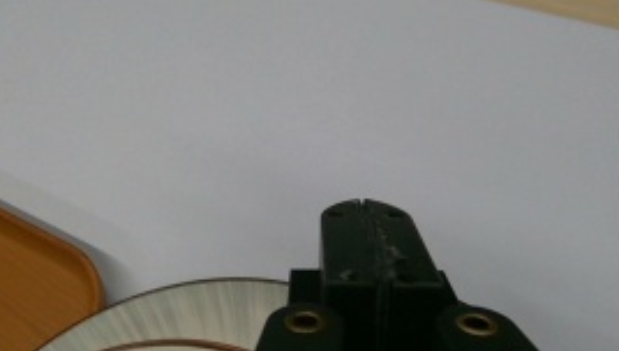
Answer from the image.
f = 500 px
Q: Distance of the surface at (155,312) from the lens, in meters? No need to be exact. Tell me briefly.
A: The surface at (155,312) appears at a camera distance of 0.17 meters.
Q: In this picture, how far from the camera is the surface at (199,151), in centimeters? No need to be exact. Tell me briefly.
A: The camera is separated from the surface at (199,151) by 24 centimeters.
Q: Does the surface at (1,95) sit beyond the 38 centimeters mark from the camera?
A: no
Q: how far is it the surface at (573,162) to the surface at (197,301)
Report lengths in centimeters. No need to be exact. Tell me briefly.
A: The estimated distance from the surface at (197,301) to the surface at (573,162) is 17 centimeters.
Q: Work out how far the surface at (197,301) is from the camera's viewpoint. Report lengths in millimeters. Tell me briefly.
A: The surface at (197,301) is at a depth of 166 millimeters.
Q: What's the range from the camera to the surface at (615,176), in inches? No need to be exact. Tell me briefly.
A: The surface at (615,176) lies at roughly 9 inches from the camera.
